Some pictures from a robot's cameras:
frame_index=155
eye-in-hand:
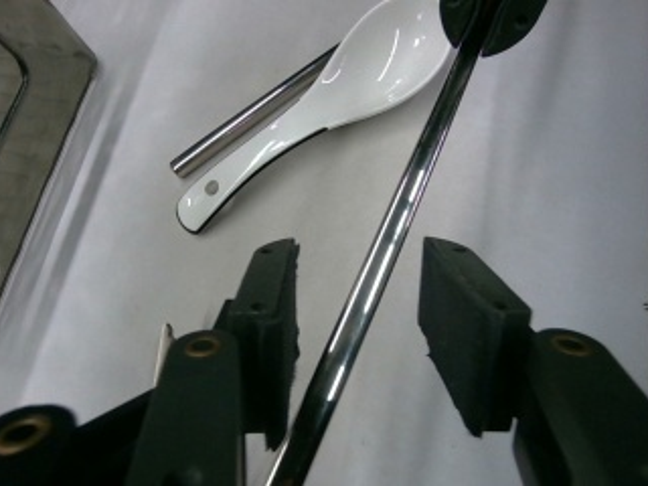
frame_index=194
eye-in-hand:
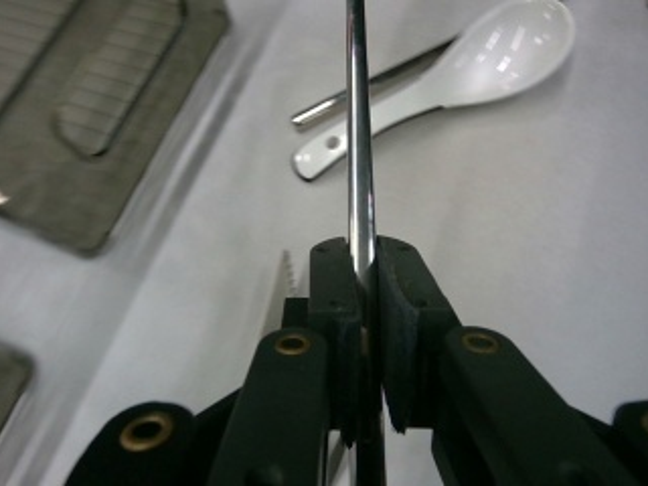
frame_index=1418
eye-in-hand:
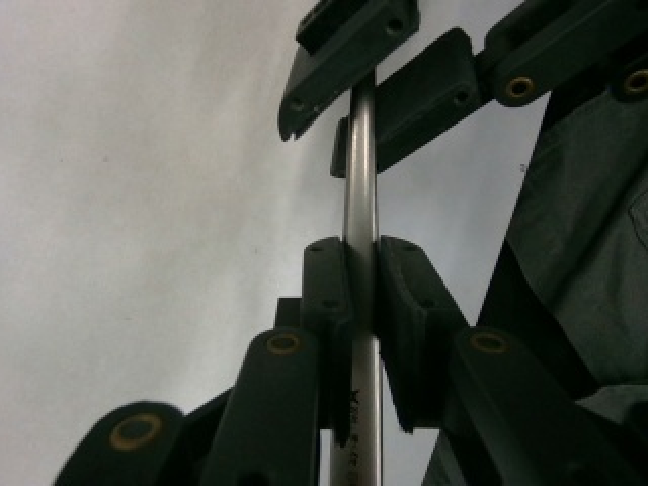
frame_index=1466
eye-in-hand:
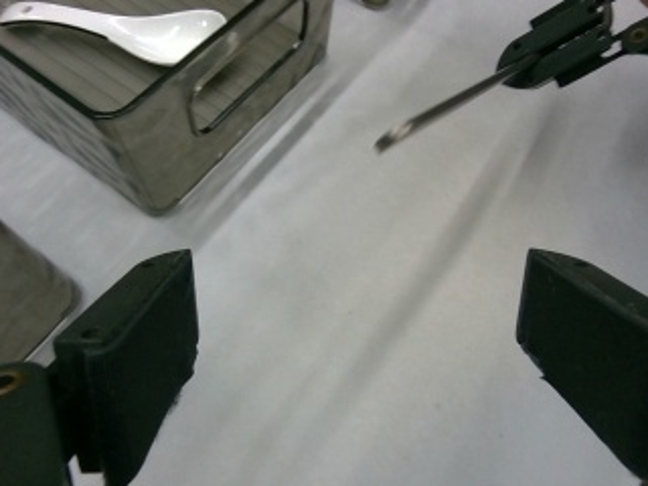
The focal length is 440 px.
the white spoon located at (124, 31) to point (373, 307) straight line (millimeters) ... 203
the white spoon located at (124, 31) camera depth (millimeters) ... 243
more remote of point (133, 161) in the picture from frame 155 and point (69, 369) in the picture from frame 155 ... point (133, 161) in the picture from frame 155
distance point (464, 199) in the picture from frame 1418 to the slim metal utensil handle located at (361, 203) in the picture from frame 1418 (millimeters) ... 87
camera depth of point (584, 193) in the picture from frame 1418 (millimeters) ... 237
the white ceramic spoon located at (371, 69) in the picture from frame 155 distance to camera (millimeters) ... 179
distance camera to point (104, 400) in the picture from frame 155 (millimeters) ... 164
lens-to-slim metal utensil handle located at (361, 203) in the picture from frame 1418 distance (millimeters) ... 91
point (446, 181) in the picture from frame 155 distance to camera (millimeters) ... 172
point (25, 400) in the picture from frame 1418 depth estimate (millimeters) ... 137
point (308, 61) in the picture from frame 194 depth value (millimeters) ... 223
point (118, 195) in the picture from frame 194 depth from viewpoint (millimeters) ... 196
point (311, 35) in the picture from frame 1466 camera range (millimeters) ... 234
